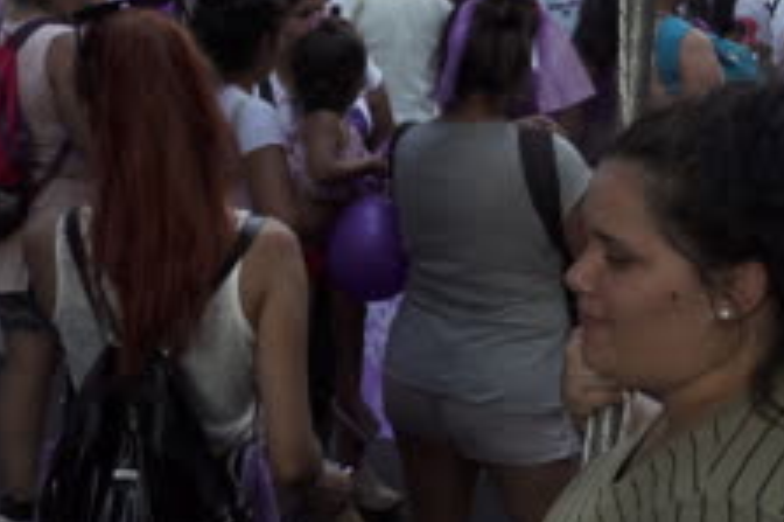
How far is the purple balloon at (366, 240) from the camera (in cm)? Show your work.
Edge pixels: (369, 192), (369, 302)
True size: about 27.7 cm
Apparent size = 302 - 192 = 110 px
Focal length: about 1410 px
Distance = focal length * true size / apparent size = 1410 * 27.7 / 110 = 355.1 cm
